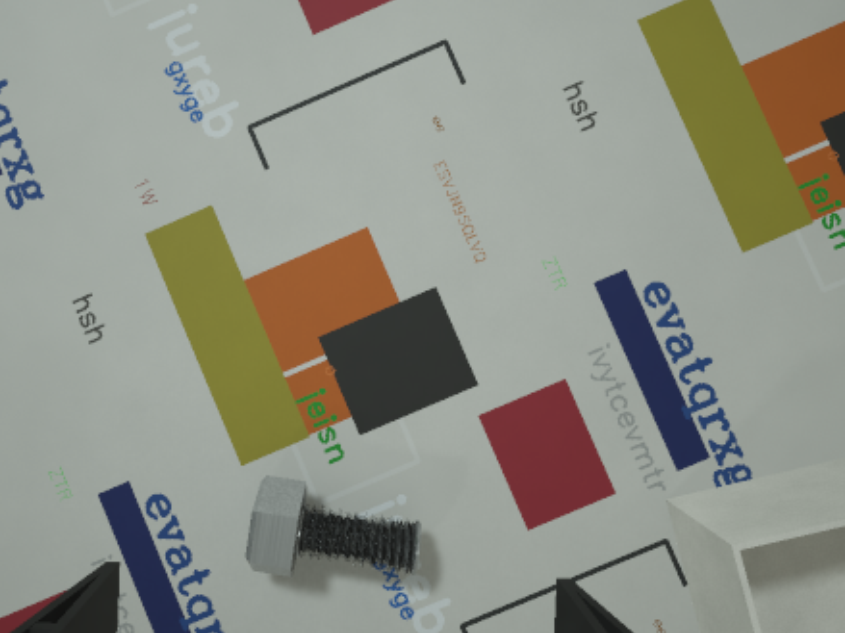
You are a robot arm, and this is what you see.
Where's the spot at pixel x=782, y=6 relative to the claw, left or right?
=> right
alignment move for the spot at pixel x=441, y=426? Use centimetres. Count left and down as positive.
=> [-3.9, -0.7]
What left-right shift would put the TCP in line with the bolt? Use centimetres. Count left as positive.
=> 0.6
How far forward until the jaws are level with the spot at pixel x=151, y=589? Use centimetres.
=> 13.2
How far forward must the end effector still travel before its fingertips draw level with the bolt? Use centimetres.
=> 10.9
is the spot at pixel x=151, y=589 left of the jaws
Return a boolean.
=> True
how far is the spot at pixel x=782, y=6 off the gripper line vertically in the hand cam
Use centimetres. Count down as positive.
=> -17.3
